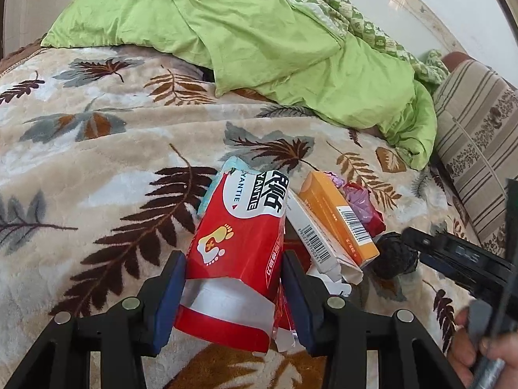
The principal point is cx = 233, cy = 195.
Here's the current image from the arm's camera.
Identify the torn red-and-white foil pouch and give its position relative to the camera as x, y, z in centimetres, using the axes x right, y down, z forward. (0.0, 2.6, 9.7)
